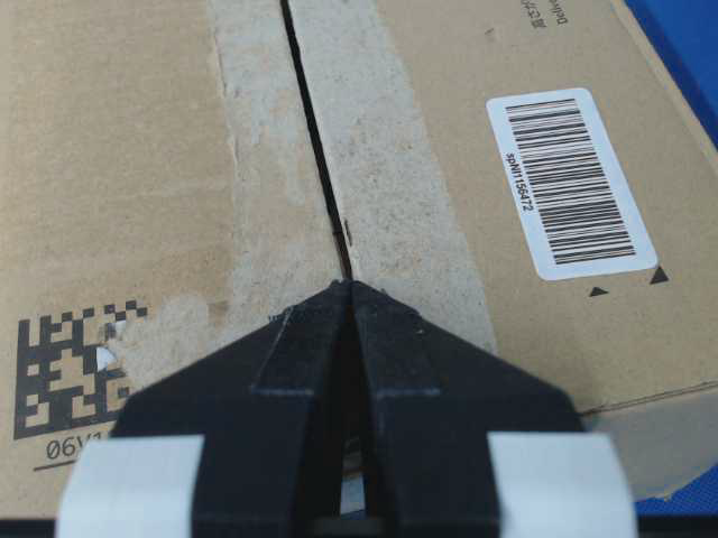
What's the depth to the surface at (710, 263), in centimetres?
~17.2 centimetres
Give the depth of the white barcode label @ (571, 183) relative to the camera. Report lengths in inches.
~7.2 inches
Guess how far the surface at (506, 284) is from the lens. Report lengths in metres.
~0.168 metres
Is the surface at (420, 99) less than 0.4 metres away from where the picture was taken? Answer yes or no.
yes
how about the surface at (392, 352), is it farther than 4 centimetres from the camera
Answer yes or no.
yes
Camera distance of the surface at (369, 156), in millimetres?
~187 millimetres
